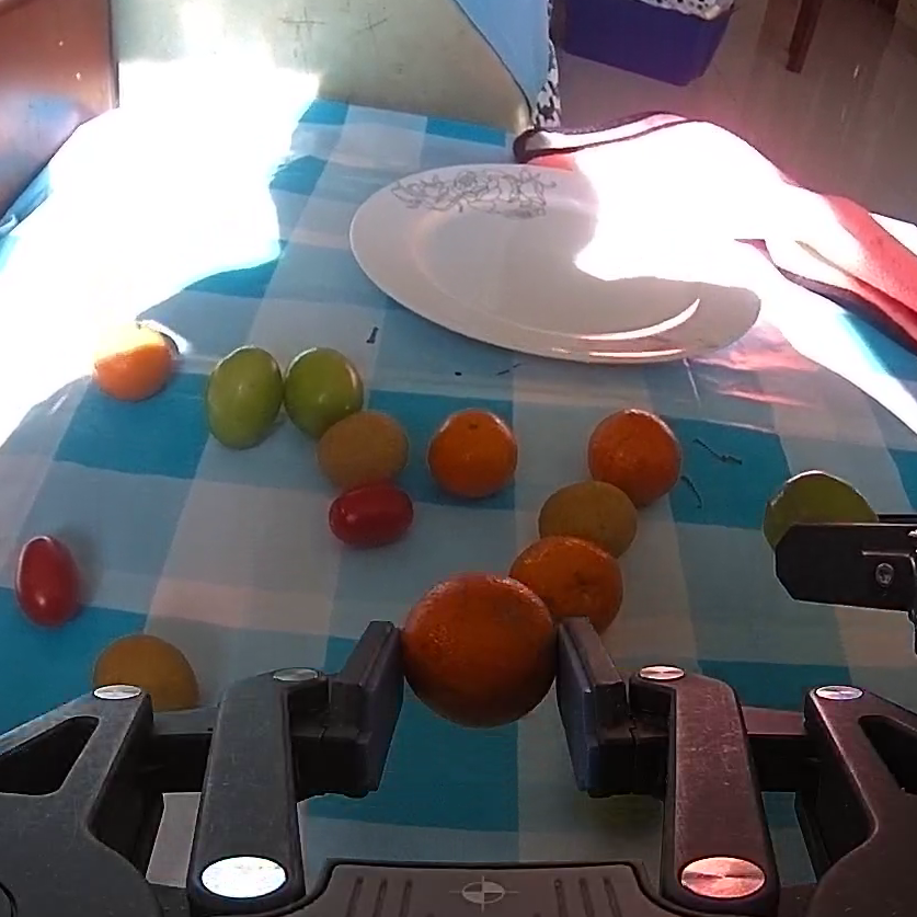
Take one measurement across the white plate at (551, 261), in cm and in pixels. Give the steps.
Actual size ≈ 20.2 cm
Edge pixels: (351, 225), (758, 303)
Apparent size = √((758 - 351)² + (303 - 225)²) = 414 px
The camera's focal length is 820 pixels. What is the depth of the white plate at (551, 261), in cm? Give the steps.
Distance = focal length × actual size / apparent size = 820 × 20.2 / 414 = 40.0 cm
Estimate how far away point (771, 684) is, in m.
0.238
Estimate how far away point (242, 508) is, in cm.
26.5
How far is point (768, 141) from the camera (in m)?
1.626
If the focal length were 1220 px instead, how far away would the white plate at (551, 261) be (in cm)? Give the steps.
Distance = focal length × actual size / apparent size = 1220 × 20.2 / 414 = 59.5 cm
